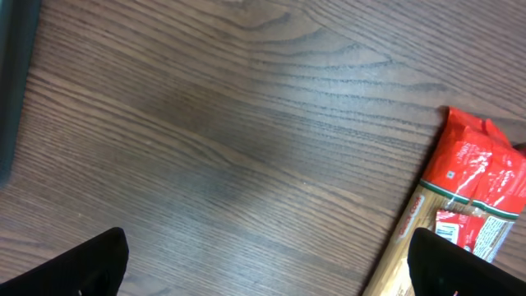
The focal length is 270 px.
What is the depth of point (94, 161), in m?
0.243
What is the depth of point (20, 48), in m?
0.206
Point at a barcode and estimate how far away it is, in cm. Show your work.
Position in the image: (446, 230)
Edges: (436, 231), (458, 234)
Size in the image = √((458 - 436)² + (234 - 231)²) = 22 px
Real size ≈ 1.7 cm
Depth = focal length · real size / size in the image = 270 · 1.7 / 22 = 20.9 cm
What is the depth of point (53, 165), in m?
0.244
